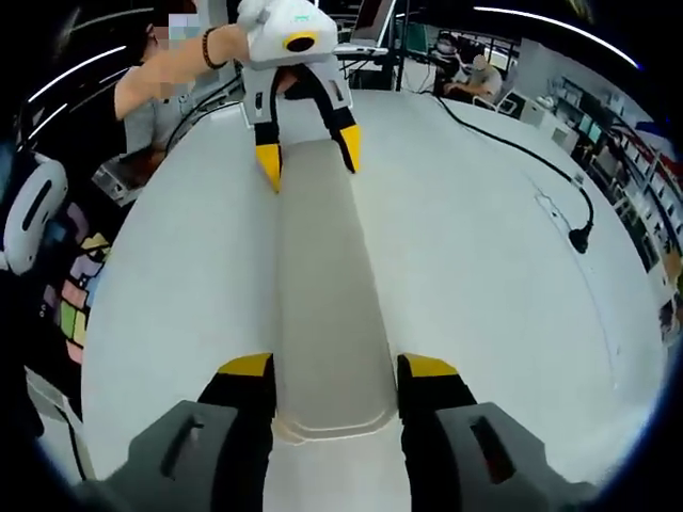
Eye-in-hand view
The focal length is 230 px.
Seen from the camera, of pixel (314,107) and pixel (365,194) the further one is pixel (314,107).
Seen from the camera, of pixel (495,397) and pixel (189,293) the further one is pixel (189,293).
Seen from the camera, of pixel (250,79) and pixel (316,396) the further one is pixel (250,79).
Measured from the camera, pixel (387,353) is 9.5 cm away.
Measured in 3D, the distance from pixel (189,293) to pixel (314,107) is 39.4 cm.
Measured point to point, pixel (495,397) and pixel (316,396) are 11.8 cm apart.
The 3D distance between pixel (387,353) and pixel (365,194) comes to 14.9 cm.
